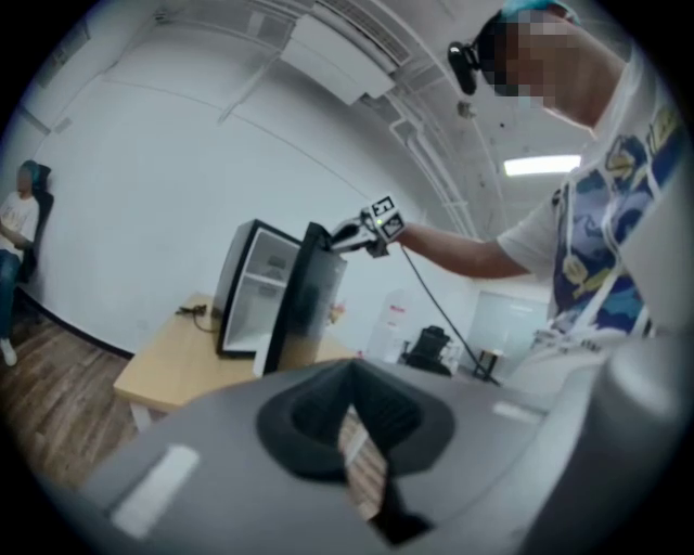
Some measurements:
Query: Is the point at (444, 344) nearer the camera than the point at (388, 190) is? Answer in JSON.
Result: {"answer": false}
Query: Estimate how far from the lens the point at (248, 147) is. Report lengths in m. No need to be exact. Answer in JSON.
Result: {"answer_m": 1.0}
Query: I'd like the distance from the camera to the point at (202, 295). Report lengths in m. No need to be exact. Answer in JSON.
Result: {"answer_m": 0.9}
